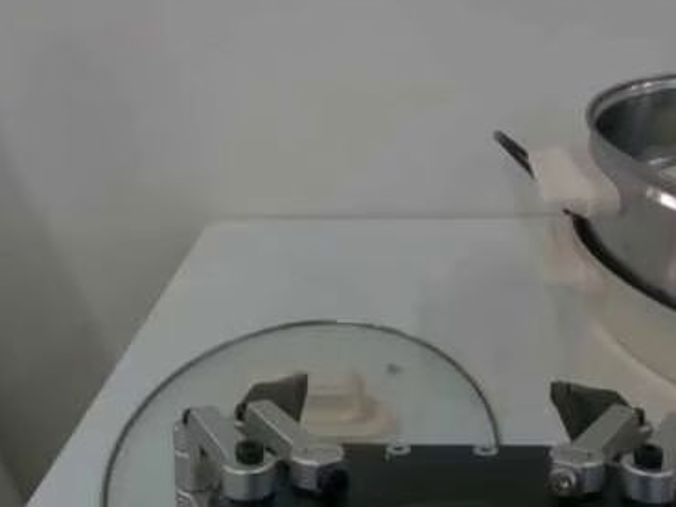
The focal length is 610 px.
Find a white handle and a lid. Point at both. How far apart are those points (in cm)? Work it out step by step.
White handle: at (573, 185), depth ≈ 39.4 cm
Lid: at (393, 393), depth ≈ 49.8 cm
Offset across the image ≈ 19.9 cm
Depth offset = 49.8 - 39.4 = 10.4 cm
Total distance = √(offset across the image² + depth offset²) = √(19.9² + 10.4²) = 22.5 cm
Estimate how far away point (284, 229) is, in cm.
73.3
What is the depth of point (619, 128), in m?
0.469
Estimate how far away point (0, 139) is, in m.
0.711
